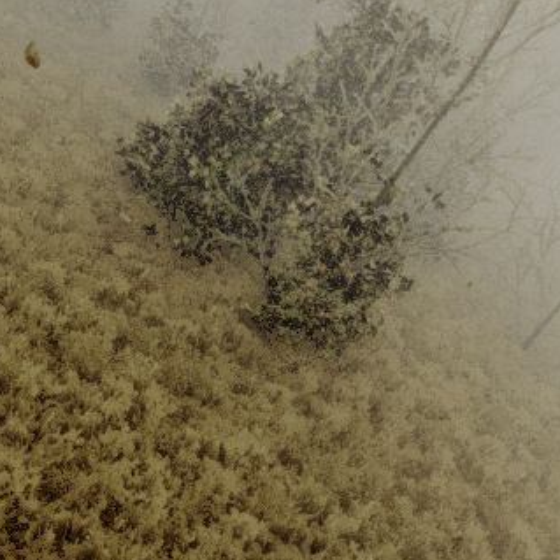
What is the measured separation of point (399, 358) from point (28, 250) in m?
7.24

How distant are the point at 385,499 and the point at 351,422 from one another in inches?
46.9

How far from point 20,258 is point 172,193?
4152 millimetres

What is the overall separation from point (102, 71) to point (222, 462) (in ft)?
54.1

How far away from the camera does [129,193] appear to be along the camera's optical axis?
1159 centimetres

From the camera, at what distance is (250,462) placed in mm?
7139

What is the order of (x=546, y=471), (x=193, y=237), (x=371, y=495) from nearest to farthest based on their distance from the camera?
1. (x=371, y=495)
2. (x=193, y=237)
3. (x=546, y=471)

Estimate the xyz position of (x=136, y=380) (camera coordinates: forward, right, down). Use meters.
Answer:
(7.50, -1.96, 1.34)

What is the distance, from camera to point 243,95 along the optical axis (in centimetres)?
990

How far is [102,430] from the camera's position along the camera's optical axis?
661cm

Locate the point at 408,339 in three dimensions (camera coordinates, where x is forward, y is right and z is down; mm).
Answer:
(12785, 2798, 1302)

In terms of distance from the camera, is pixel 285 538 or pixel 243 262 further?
pixel 243 262

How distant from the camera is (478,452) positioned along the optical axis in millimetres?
10349

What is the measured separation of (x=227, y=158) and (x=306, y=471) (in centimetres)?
517

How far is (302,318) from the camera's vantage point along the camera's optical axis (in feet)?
29.0

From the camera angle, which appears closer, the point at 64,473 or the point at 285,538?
the point at 64,473

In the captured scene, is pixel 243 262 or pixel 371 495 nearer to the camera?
pixel 371 495

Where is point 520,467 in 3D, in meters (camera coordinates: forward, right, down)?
(11.01, 4.46, 3.50)

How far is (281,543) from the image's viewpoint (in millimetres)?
6197

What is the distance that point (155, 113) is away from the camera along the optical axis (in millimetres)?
17430

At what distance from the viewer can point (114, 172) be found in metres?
12.2

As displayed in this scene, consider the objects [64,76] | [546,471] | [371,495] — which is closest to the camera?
[371,495]

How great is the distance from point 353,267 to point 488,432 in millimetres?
5035
